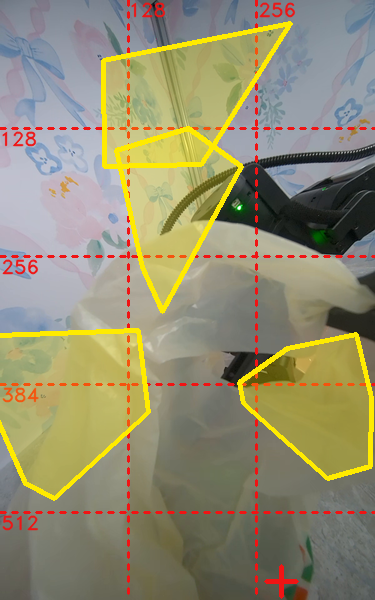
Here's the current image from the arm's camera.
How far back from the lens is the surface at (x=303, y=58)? 63.3 centimetres
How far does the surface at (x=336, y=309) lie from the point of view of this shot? 7.2 centimetres
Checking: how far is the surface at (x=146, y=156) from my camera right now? 68.4 centimetres
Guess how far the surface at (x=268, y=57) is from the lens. 66.5 centimetres
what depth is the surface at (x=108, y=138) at 56.8 centimetres
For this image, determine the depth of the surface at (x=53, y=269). 43.2 centimetres
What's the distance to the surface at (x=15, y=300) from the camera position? 37.4 centimetres
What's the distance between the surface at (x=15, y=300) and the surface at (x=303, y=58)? 99.3 centimetres
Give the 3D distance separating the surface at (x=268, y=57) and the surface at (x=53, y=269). 89.8 centimetres
